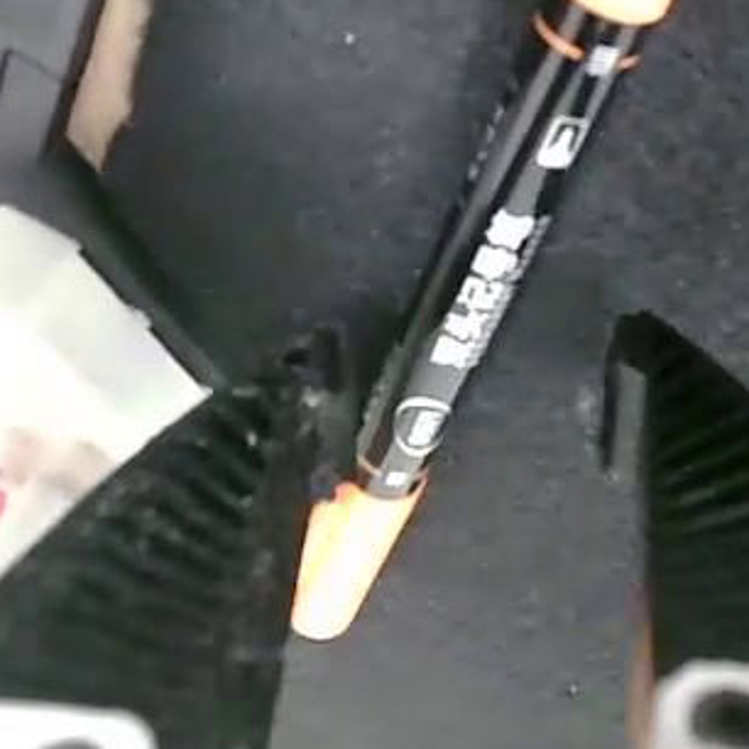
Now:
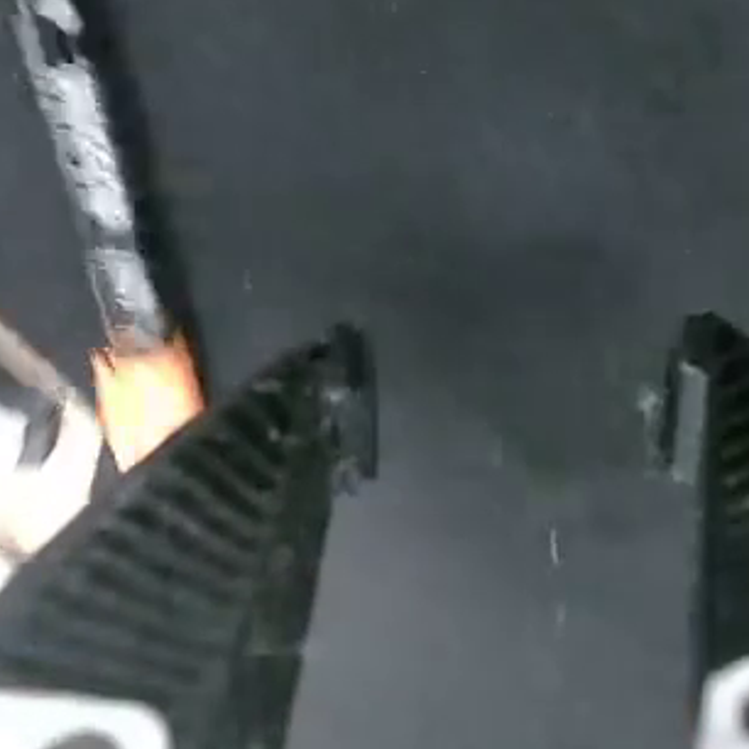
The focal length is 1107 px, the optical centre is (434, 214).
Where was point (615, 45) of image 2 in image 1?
out of view
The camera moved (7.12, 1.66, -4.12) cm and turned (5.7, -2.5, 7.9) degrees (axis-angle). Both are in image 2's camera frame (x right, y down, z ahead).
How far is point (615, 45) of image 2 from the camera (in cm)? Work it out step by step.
In image 1: out of view, so can't triangulate
Depth by eye ≈ 14.1 cm
